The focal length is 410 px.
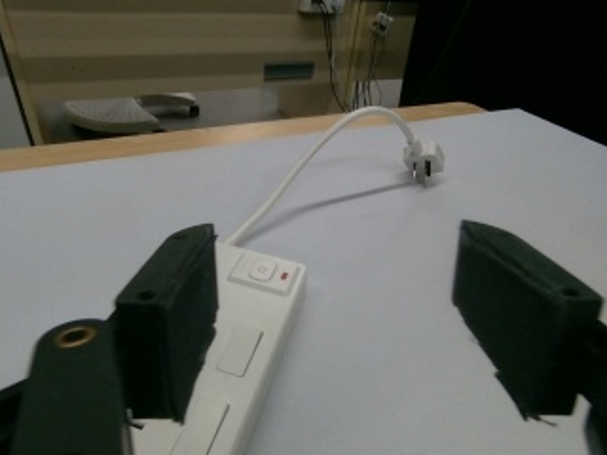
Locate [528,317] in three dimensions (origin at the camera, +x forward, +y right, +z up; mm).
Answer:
(75, 41, -16)

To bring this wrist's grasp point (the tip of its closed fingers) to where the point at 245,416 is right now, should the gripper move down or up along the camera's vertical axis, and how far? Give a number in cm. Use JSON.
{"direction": "down", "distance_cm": 7.4}

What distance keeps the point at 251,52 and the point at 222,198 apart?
124.6 cm

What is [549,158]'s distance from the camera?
0.52 meters

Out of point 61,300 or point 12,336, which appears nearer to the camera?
point 12,336

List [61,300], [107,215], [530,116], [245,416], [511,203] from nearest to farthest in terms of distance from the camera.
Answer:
[245,416]
[61,300]
[107,215]
[511,203]
[530,116]

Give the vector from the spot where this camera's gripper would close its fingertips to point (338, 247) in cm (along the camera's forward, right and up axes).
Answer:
(20.9, 2.0, -0.8)

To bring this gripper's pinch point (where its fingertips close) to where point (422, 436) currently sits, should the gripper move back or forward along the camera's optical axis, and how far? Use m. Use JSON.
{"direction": "forward", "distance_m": 0.090}

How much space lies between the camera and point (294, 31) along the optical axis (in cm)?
148.0

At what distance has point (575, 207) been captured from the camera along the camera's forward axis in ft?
1.38

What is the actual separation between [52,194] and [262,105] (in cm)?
197.3

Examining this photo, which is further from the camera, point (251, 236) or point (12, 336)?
point (251, 236)

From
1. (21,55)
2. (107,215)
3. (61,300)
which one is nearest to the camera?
(61,300)

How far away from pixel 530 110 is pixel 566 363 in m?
1.34

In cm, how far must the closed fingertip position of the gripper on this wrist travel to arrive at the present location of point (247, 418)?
10.4

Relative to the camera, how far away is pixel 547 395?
72 mm

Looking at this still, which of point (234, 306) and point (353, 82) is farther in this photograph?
point (353, 82)

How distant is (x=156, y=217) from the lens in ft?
1.08

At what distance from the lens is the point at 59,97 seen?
1.25 meters

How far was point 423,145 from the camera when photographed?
40.7 centimetres

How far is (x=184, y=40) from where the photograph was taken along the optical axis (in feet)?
4.35

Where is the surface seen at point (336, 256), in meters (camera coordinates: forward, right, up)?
(0.313, 0.025, -0.022)

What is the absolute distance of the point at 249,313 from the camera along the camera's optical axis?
22.5cm

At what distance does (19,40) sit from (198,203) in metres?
1.15

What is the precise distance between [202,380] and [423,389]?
0.12 metres

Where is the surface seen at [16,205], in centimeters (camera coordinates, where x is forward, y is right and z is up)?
(31.9, -22.8, 1.7)

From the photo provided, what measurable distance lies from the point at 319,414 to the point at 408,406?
4.8 cm
